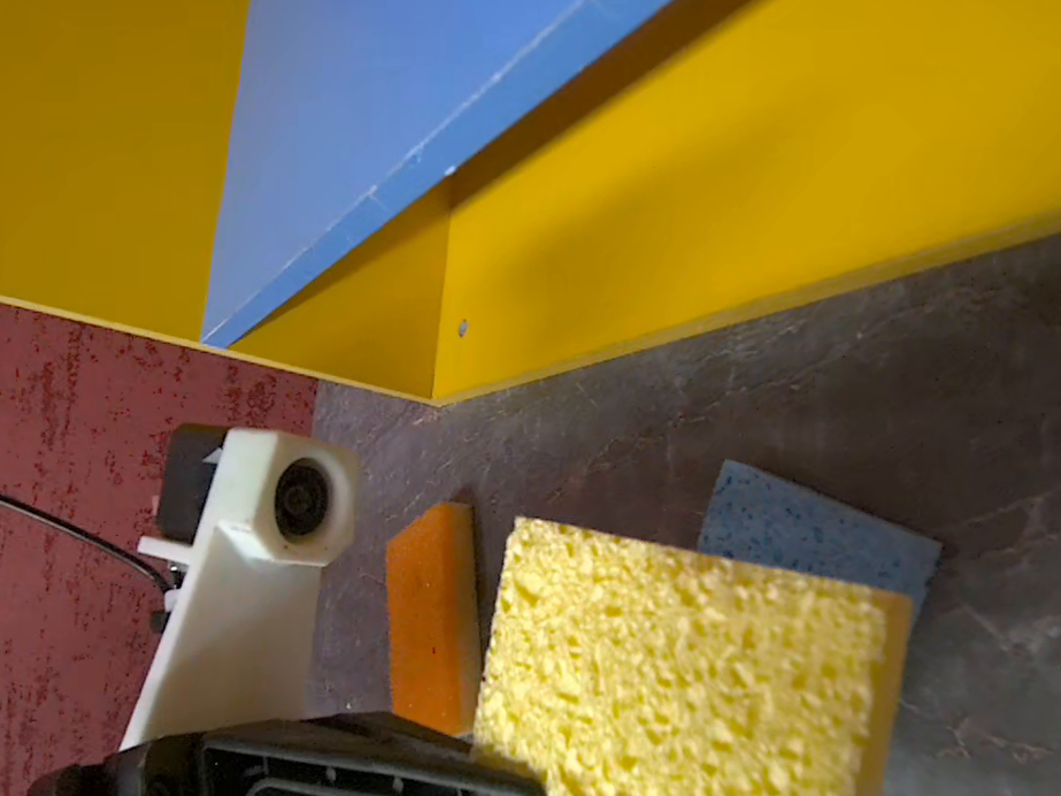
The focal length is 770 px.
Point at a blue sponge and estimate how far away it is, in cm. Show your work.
Pixel: (767, 523)
Opposite edges: (710, 504), (929, 577)
Size in the image = sqrt((929 - 710)**2 + (577 - 504)**2) = 231 px
Physical size ~ 7.5 cm
Depth = focal length * physical size / size in the image = 770 * 7.5 / 231 = 25.0 cm
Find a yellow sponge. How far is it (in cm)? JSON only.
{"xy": [690, 687], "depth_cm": 13.4}
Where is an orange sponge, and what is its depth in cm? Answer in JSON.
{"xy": [430, 558], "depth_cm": 42.5}
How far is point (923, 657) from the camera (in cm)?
21.8
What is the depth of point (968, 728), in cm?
20.6
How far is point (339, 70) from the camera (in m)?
0.26
